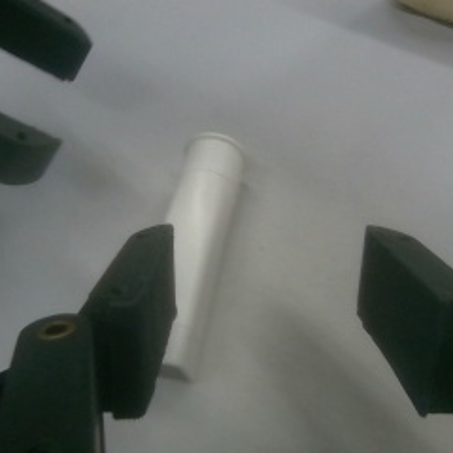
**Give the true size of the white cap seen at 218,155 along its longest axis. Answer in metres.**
around 0.023 m

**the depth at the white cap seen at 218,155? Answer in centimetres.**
around 15.8 cm

